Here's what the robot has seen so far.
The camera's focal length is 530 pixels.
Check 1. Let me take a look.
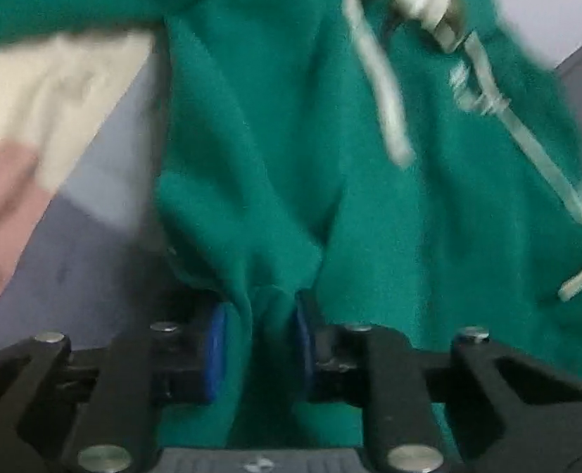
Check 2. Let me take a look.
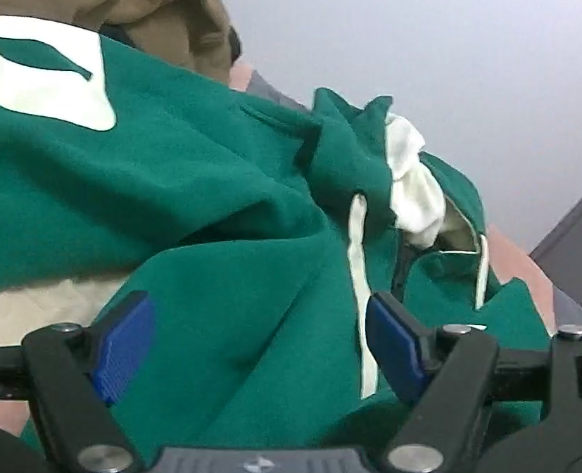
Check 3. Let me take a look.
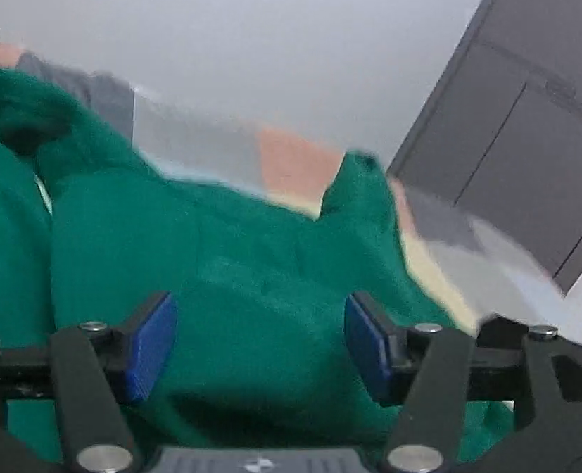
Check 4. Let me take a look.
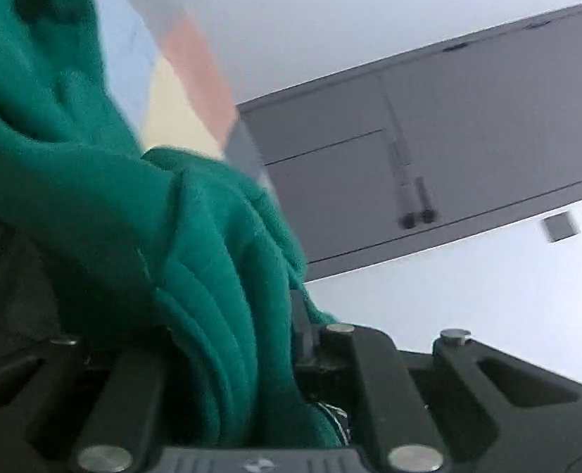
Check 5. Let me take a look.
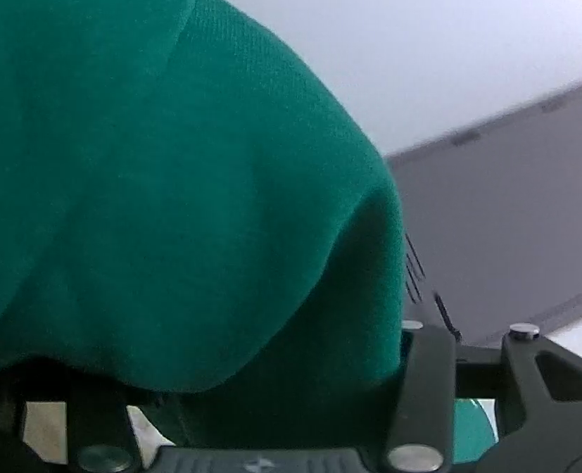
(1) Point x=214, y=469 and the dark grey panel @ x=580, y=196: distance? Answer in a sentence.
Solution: Measured in 3D, the distance from point x=214, y=469 to the dark grey panel @ x=580, y=196 is 180.7 cm.
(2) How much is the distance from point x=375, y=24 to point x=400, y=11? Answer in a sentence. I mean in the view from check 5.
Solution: A straight line from point x=375, y=24 to point x=400, y=11 would be 9.6 cm long.
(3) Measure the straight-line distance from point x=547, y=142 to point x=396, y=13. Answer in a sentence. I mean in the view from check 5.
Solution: In the real scene, point x=547, y=142 and point x=396, y=13 are separated by 73.4 cm, point to point.
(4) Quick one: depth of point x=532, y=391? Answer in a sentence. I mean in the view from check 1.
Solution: Point x=532, y=391 is at a depth of 8.6 cm.
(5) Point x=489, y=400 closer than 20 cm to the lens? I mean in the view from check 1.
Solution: Yes
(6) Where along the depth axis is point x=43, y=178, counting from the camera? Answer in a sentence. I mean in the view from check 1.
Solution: The distance between the lens and point x=43, y=178 is 22.9 cm.
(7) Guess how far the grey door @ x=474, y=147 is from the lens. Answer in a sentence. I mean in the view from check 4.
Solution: The grey door @ x=474, y=147 is at a depth of 185.0 cm.
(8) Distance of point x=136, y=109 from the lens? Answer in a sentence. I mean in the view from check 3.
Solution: In camera coordinates, point x=136, y=109 has a depth of 66.2 cm.
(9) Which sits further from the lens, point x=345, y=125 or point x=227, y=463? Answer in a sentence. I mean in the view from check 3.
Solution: Of point x=227, y=463 and point x=345, y=125, the one with the larger depth is point x=345, y=125.
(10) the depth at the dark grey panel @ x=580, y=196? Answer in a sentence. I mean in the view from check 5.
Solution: The camera is separated from the dark grey panel @ x=580, y=196 by 157.2 cm.
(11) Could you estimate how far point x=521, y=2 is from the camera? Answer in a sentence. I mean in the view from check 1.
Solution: From where the picture was taken, point x=521, y=2 is about 160.7 cm away.
